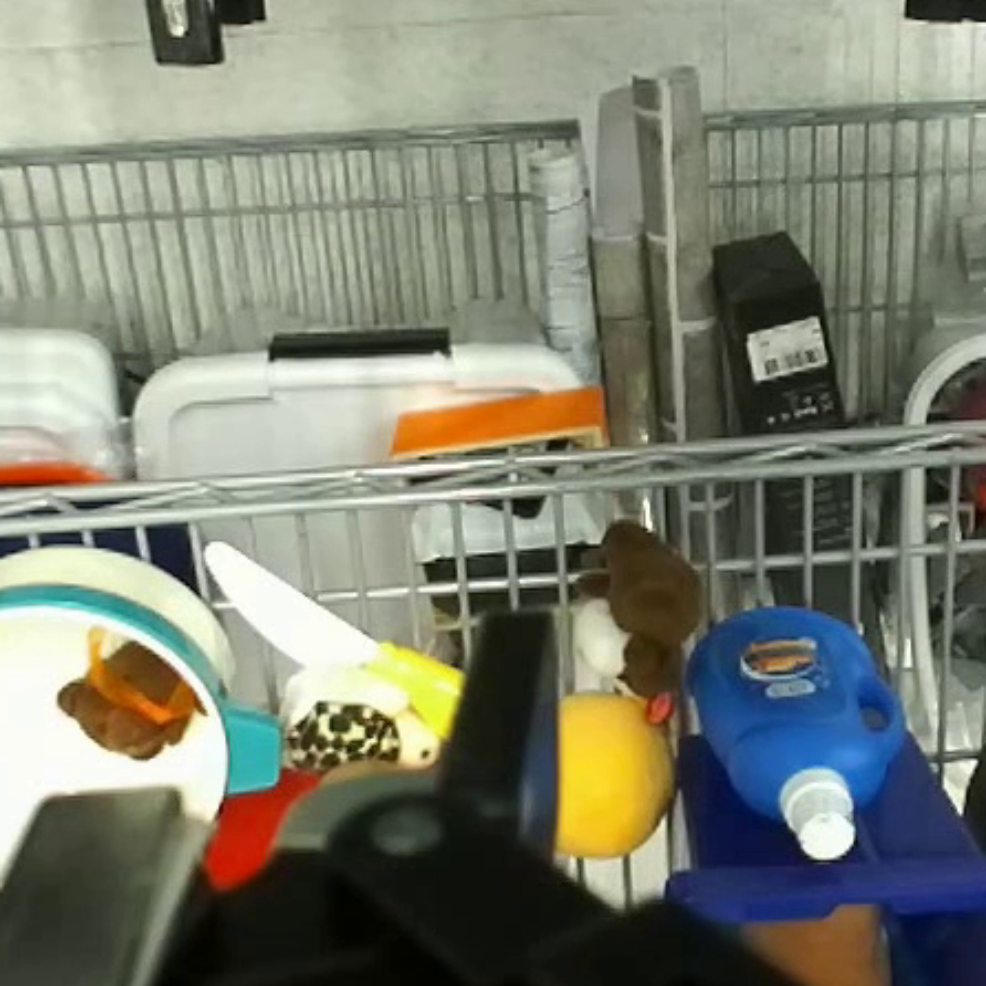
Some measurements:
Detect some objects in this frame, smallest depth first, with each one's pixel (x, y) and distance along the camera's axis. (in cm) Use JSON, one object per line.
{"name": "blue plastic bottle", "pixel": [799, 715], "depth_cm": 59.6}
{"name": "brown plush toy", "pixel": [131, 701], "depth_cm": 61.2}
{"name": "brown plush toy", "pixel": [635, 617], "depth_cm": 62.3}

